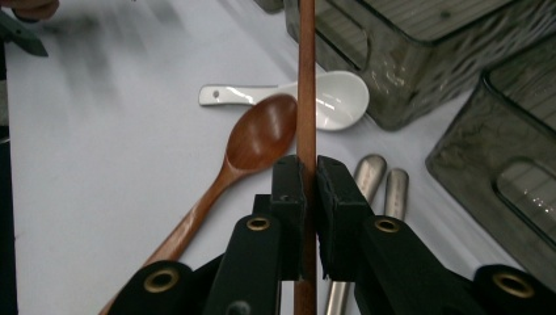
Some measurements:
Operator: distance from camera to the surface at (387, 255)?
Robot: That's 2.3 in.
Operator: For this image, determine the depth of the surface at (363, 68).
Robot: 7.3 in, roughly.
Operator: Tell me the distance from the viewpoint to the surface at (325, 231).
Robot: 3.2 in.
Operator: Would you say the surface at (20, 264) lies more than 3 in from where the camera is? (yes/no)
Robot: Yes.
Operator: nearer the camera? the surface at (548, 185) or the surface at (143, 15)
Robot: The surface at (548, 185) is closest.
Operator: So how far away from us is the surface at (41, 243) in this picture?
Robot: Roughly 7.6 in from the viewpoint.
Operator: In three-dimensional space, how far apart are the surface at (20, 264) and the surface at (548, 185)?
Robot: About 11.6 in, straight-line.
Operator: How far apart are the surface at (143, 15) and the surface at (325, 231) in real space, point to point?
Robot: roughly 13.4 in
